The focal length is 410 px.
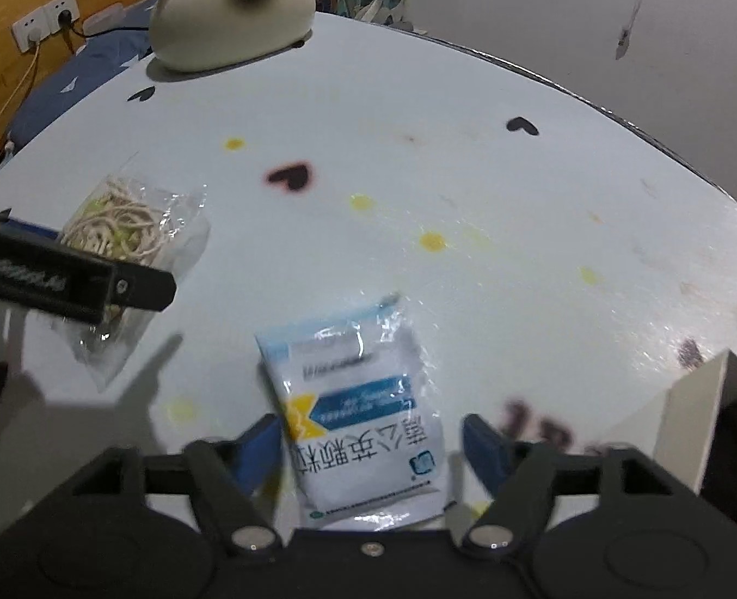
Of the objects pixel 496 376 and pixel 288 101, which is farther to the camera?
pixel 288 101

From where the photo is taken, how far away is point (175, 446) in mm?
164

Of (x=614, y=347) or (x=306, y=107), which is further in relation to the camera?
(x=306, y=107)

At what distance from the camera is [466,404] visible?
18.2 centimetres

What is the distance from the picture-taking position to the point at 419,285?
0.705 feet

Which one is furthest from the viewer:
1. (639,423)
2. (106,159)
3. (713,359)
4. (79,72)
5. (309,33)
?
(79,72)

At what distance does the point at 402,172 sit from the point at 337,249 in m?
0.078

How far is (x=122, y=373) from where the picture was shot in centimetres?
18.0

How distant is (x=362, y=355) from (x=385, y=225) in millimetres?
114

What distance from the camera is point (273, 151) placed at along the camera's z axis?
10.54 inches

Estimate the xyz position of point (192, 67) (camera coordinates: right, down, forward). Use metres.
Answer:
(-0.172, -0.230, 0.324)

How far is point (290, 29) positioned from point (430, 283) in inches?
12.38

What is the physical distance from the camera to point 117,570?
0.039 m

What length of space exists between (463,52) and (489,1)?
0.644 meters

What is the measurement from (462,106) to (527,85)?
10.3 centimetres

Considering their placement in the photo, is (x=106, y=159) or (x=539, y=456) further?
(x=106, y=159)

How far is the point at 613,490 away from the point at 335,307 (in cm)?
16.1

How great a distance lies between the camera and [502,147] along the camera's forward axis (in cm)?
28.5

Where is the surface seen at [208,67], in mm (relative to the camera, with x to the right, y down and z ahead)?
(-157, -230, 328)

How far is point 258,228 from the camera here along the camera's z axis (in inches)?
9.07

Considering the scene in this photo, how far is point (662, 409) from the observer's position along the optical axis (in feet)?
0.597

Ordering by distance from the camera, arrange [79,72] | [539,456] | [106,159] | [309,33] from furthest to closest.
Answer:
[79,72] → [309,33] → [106,159] → [539,456]

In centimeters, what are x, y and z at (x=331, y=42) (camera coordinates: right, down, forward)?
(-4.1, -27.7, 37.0)
